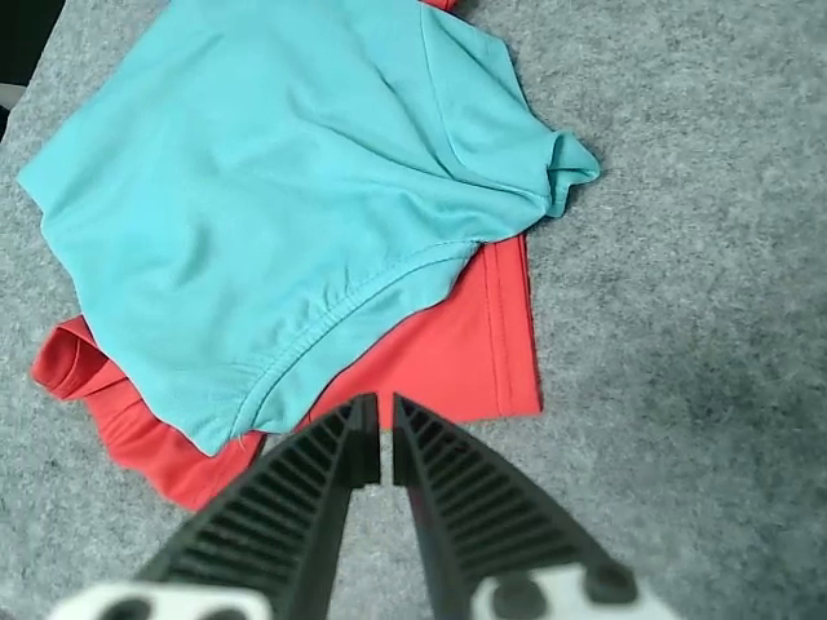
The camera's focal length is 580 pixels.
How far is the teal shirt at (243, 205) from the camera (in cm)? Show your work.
Actual size ≈ 23.3 cm
Edge pixels: (91, 327), (469, 26)
Apparent size = √((469 - 91)² + (327 - 26)²) = 483 px
Distance = focal length × actual size / apparent size = 580 × 23.3 / 483 = 28.0 cm
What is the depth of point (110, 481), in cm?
30.6
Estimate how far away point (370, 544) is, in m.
0.256
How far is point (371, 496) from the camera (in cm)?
26.1
